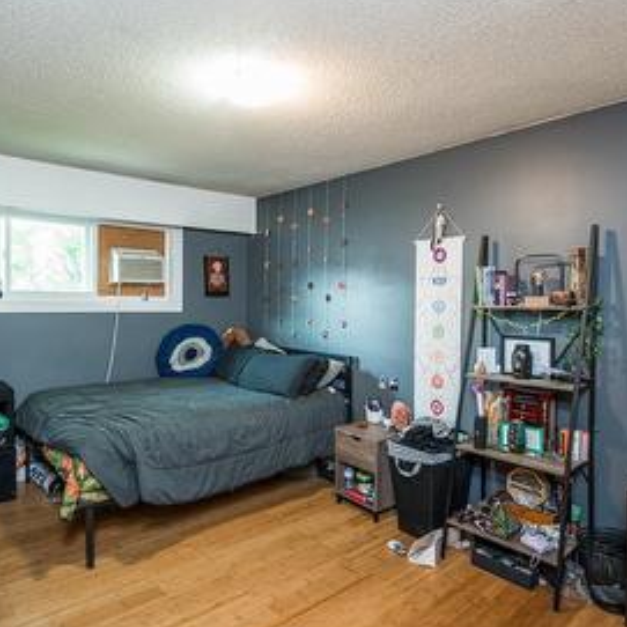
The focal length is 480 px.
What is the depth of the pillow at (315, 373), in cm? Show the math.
Edge pixels: (322, 356), (304, 395)
Actual size ~ 32.6 cm
Apparent size = sqrt((322 - 304)**2 + (395 - 356)**2) = 43 px
Distance from the camera = focal length * actual size / apparent size = 480 * 32.6 / 43 = 363.9 cm
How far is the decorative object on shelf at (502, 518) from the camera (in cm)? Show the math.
Edge pixels: (497, 491), (509, 538)
Actual size ~ 25.7 cm
Apparent size = sqrt((509 - 497)**2 + (538 - 491)**2) = 49 px
Distance from the camera = focal length * actual size / apparent size = 480 * 25.7 / 49 = 251.8 cm
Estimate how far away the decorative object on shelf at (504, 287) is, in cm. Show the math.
Edge pixels: (505, 270), (505, 306)
Actual size ~ 20.4 cm
Apparent size = 306 - 270 = 36 px
Distance from the camera = focal length * actual size / apparent size = 480 * 20.4 / 36 = 272.0 cm
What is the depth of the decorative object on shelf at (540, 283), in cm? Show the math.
Edge pixels: (512, 278), (567, 278)
Actual size ~ 30.4 cm
Apparent size = 567 - 512 = 55 px
Distance from the camera = focal length * actual size / apparent size = 480 * 30.4 / 55 = 265.3 cm
